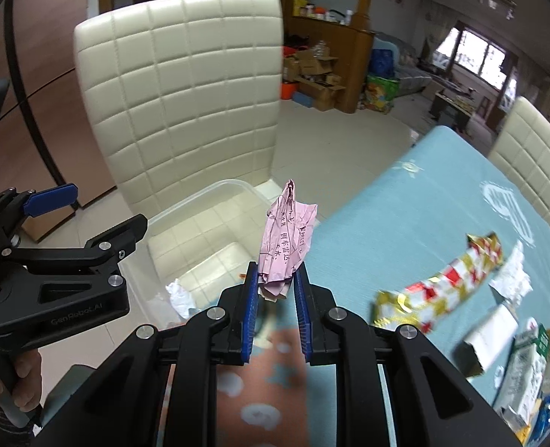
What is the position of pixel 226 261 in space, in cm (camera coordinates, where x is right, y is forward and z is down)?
(-10.6, 50.0, 8.5)

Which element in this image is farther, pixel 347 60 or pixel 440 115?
pixel 440 115

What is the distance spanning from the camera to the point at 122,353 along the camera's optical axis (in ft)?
0.165

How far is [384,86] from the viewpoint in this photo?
189.6 centimetres

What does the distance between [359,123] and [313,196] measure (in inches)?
44.14

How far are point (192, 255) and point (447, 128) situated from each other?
668 millimetres

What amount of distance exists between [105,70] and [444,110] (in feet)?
10.826

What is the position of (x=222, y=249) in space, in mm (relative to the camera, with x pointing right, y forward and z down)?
(-120, 518, 60)

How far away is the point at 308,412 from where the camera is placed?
0.346 ft

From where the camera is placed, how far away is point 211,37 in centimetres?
29.4

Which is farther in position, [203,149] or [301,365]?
[203,149]

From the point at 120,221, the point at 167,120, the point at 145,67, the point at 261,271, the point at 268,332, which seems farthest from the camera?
the point at 120,221

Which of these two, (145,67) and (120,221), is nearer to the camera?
(145,67)

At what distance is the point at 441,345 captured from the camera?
5.11 inches

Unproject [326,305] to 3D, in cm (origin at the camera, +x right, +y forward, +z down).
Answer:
(2.0, 8.5, 3.2)

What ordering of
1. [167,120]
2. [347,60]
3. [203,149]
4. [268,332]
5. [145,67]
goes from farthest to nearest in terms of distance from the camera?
[347,60] → [203,149] → [167,120] → [145,67] → [268,332]

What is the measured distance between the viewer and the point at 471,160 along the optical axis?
0.314 metres

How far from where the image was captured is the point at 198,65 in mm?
319

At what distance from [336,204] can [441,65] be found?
17.327ft

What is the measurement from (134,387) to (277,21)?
1.712 feet

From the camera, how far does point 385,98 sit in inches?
78.23

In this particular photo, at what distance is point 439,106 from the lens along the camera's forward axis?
2167 mm

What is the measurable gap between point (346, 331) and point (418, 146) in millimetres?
368
